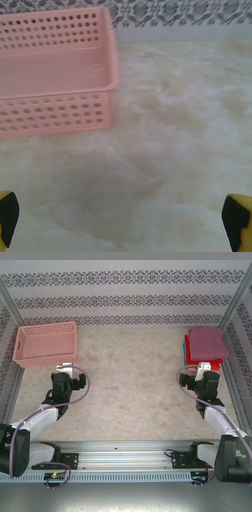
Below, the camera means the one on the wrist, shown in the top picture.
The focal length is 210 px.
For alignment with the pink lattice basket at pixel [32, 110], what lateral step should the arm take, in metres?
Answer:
left 0.108
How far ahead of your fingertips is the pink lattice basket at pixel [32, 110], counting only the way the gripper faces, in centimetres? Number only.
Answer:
16.8
